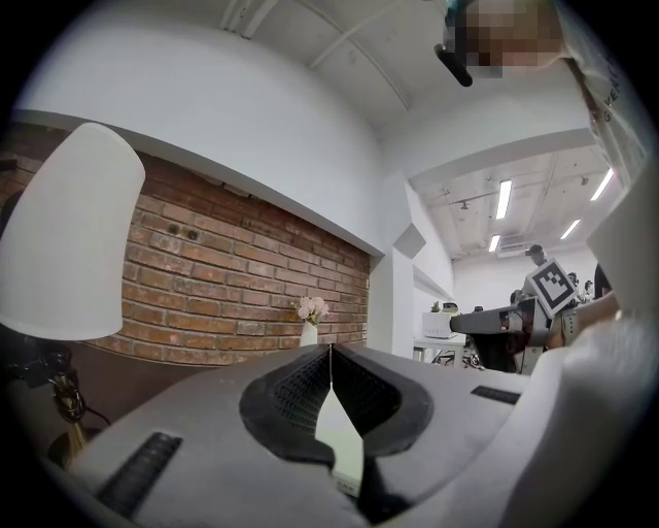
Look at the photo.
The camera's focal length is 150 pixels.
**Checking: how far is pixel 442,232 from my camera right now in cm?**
355.0 cm

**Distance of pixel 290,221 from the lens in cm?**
75.9 cm

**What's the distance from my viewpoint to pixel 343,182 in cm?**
89.4 cm

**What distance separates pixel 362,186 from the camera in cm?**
105.9 cm

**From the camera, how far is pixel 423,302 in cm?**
222.5 cm

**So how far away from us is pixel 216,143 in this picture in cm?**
40.6 cm

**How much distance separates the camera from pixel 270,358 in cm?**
8.0 cm

